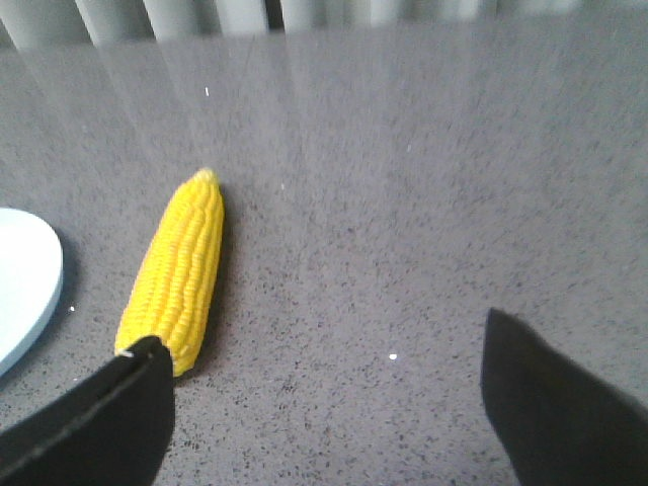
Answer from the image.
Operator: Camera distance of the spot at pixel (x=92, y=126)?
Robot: Roughly 52.0 cm.
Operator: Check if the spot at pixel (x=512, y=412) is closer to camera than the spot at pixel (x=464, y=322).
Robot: Yes.
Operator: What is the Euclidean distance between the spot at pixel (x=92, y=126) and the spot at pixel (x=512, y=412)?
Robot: Roughly 52.1 cm.
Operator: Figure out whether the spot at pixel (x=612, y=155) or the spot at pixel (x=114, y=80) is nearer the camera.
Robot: The spot at pixel (x=612, y=155).
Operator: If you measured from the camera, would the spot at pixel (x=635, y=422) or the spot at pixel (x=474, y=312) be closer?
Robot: The spot at pixel (x=635, y=422).
